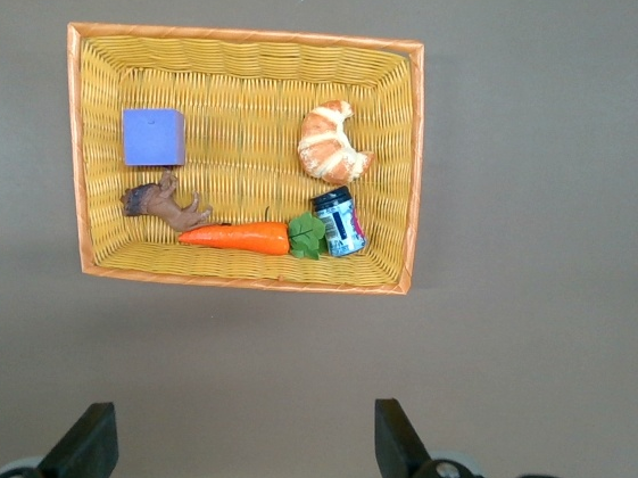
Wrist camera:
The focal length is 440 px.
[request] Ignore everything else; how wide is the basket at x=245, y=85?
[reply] 39.3 centimeters.
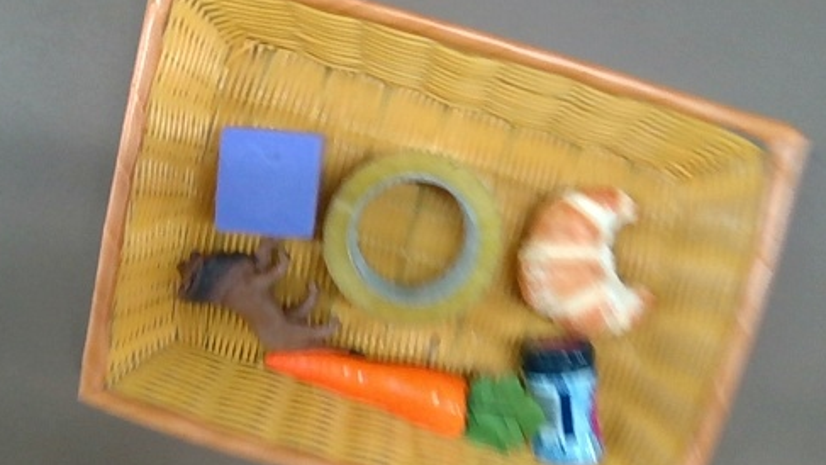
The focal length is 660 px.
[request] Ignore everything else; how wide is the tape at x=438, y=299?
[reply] 11.7 centimeters.
